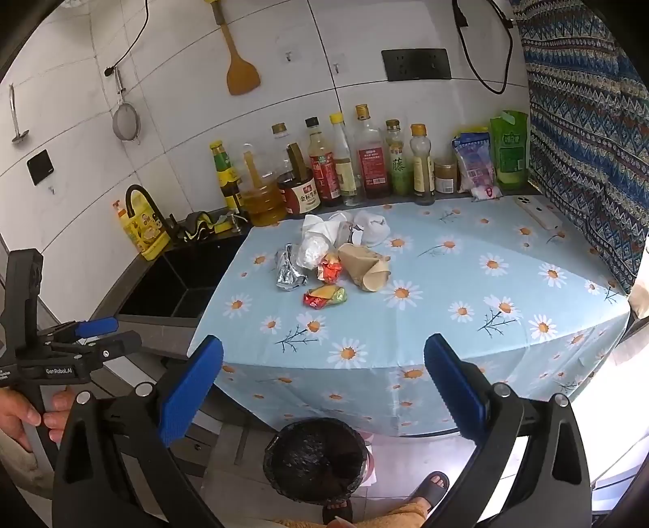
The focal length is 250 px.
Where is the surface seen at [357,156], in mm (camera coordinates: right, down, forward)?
(92, -285, 583)

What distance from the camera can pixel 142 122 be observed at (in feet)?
1.913

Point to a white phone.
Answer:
[537,211]

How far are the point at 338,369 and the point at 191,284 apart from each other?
76.1cm

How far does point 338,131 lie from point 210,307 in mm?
492

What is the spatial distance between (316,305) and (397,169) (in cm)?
41.8

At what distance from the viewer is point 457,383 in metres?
0.076

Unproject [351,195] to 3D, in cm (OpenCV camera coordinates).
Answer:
(7.6, -19.0, 62.3)

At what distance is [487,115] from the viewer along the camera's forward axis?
46.5cm

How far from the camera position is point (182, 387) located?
0.241 ft

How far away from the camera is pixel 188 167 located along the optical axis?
70.3cm

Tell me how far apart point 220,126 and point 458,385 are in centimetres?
78.9

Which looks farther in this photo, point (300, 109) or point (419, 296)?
point (300, 109)

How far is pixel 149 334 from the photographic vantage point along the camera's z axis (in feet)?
1.522

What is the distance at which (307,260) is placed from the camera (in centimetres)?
41.2

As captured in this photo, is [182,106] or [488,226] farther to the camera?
[182,106]

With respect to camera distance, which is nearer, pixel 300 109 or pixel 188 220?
pixel 300 109

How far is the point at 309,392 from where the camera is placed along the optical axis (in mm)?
404
